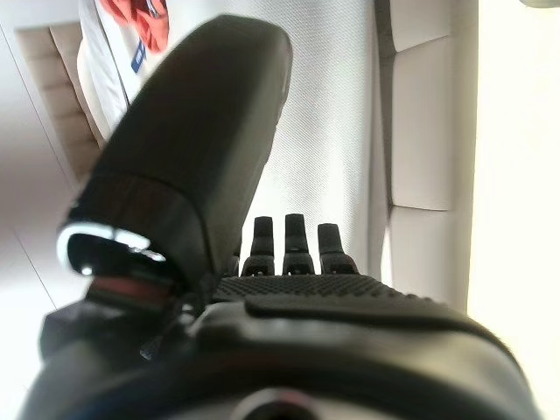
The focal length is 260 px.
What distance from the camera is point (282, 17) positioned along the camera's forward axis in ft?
1.063

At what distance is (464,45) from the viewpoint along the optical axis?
33.0 cm
